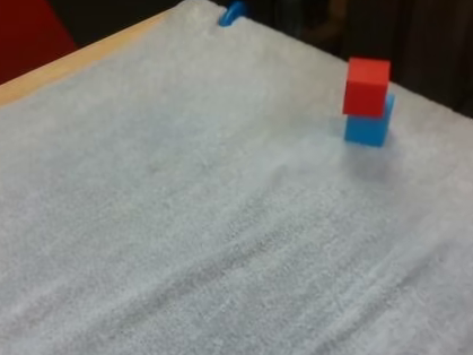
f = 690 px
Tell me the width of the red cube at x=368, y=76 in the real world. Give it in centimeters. 3.5 centimeters
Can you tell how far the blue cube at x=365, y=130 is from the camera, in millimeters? 651 millimeters
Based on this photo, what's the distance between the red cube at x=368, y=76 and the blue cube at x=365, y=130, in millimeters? 58 millimeters
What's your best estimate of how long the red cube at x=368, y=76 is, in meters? 0.050 meters
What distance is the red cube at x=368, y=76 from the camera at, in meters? 0.610 meters
